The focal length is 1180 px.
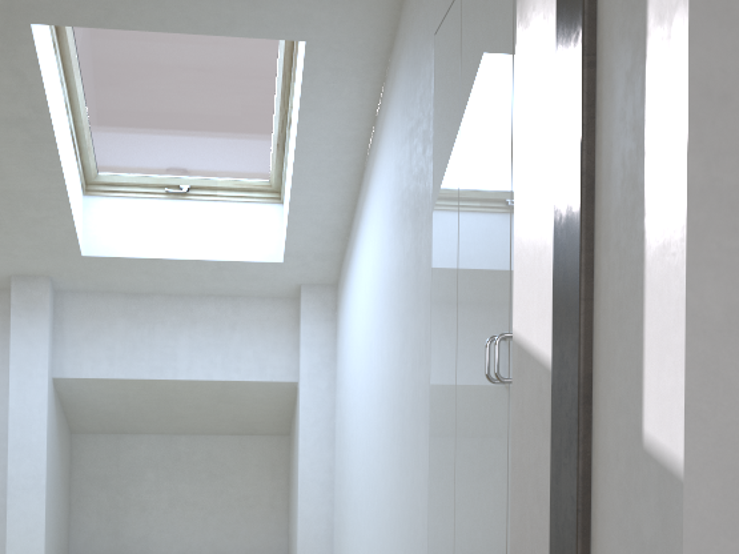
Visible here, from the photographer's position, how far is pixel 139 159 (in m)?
6.24

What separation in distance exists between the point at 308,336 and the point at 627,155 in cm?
522

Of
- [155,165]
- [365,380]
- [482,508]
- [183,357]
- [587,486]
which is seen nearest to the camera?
[587,486]

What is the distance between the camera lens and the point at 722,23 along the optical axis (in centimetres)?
133

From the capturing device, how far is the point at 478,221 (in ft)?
10.3

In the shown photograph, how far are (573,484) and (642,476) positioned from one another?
0.22 m

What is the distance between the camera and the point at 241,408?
23.4 ft

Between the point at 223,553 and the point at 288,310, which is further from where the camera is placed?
the point at 223,553

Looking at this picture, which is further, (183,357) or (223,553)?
(223,553)

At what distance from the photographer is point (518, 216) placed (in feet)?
6.79

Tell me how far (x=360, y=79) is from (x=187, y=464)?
3352 millimetres

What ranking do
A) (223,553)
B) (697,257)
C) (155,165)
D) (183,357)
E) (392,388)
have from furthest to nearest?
(223,553)
(183,357)
(155,165)
(392,388)
(697,257)

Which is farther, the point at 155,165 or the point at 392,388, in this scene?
the point at 155,165

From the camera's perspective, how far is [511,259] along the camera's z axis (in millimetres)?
2746

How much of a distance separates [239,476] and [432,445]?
3999mm

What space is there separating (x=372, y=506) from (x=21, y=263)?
2.51 metres

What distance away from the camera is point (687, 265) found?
4.25 feet

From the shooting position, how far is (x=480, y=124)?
10.4 ft

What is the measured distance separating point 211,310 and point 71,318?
0.77 m

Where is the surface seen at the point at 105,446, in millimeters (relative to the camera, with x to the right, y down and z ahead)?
(-1657, 1070, 7442)

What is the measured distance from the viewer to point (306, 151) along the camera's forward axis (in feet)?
18.1

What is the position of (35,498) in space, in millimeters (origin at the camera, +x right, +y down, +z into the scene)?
(-1806, 1200, 6384)

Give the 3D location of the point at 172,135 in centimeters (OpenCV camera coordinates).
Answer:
(-98, -70, 606)
